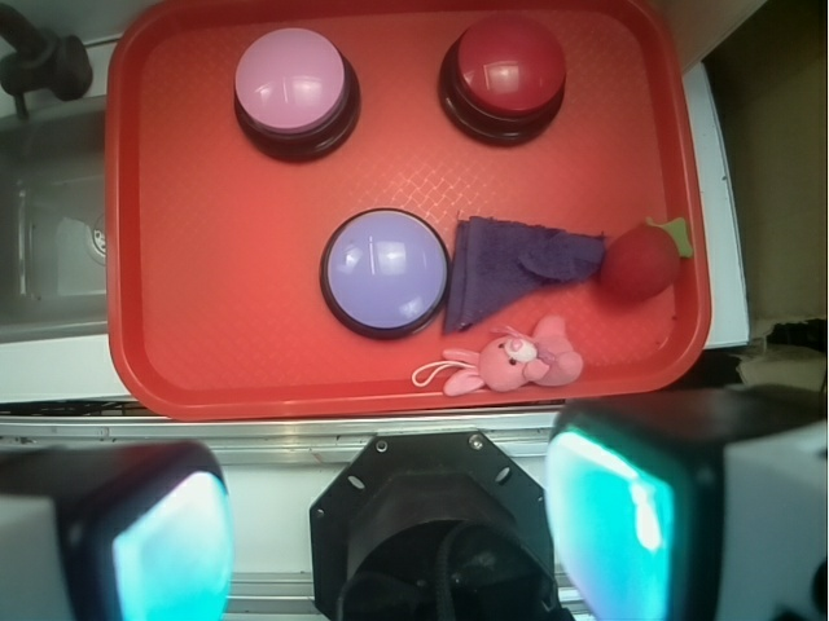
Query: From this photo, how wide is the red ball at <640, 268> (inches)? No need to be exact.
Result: 2 inches
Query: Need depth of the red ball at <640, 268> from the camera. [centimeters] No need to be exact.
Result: 27 centimeters
